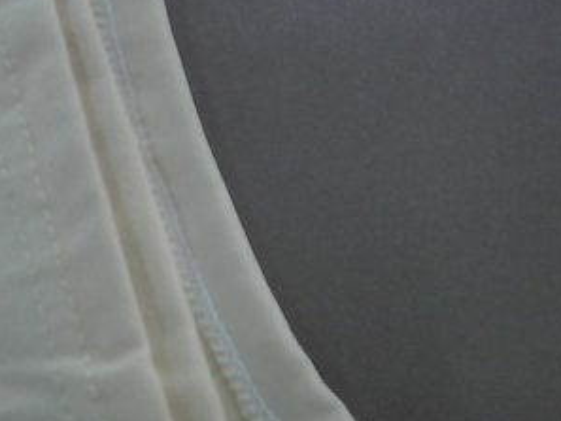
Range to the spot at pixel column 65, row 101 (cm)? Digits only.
18

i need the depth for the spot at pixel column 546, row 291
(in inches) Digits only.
7

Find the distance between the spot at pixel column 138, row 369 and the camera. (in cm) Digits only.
16

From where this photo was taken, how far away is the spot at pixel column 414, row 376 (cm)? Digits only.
17

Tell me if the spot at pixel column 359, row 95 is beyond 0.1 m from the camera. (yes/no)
Yes.

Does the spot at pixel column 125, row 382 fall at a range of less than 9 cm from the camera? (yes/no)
No.

